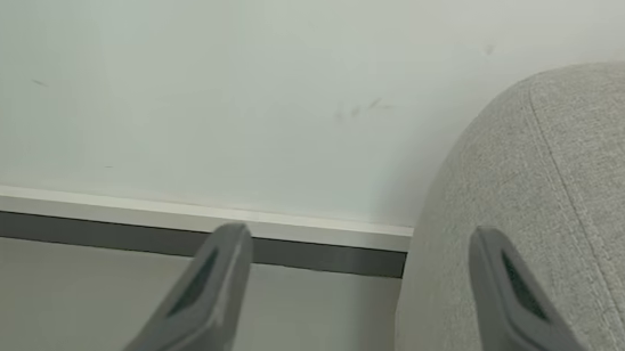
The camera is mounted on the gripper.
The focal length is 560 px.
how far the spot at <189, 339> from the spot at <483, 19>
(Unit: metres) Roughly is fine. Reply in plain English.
distance from the spot at <189, 339> to the spot at <483, 19> is roughly 0.43 m
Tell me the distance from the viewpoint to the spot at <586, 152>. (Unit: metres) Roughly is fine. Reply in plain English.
Along the camera's viewing axis, the spot at <586, 152> is 0.24 m out.
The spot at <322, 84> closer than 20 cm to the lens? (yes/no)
no
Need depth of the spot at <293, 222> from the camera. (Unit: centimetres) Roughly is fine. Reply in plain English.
Seen from the camera, the spot at <293, 222> lies at a depth of 58 cm.
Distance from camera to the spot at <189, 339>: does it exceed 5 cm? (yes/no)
yes
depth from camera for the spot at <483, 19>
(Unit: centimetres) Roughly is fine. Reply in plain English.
From the viewpoint of this photo, the spot at <483, 19> is 45 cm away.
